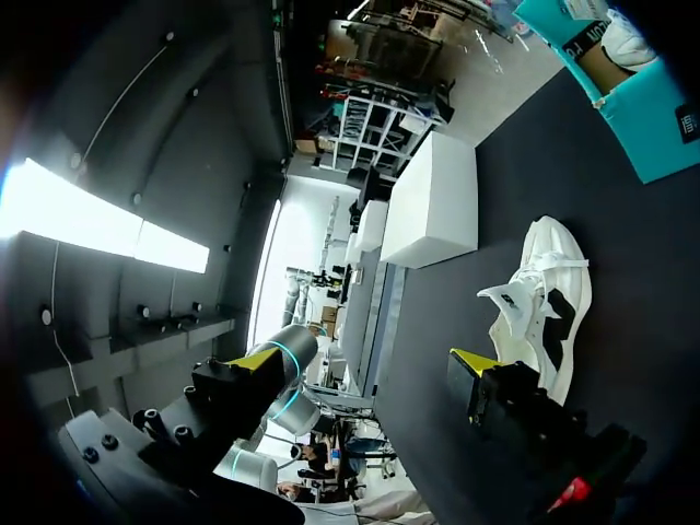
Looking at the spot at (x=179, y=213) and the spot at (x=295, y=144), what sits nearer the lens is the spot at (x=179, y=213).
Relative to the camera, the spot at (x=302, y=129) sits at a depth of 13 ft.
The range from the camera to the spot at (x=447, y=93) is 8 ft.
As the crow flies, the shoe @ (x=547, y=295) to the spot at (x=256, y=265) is 16 ft.
